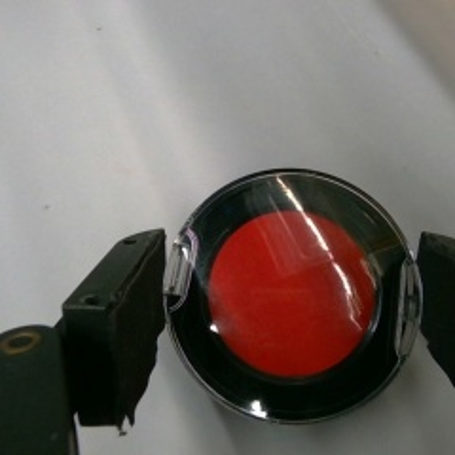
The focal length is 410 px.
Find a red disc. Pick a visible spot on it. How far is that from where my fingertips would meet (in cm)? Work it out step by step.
Where the fingertips would meet: pixel (282, 259), depth ≈ 11.2 cm
Red disc: pixel (291, 279), depth ≈ 8.9 cm
Forward = object depth − fingertip depth = 8.9 − 11.2 = -2.3 cm
Right of the fingertips ≈ 0.0 cm
Down from the fingertips ≈ 0.3 cm
Distance = √(forward² + right² + down²) = √((-2.3)² + 0.0² + 0.3²) = 2.3 cm
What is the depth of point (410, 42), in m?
0.149
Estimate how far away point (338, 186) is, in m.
0.094
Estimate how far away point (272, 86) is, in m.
0.144
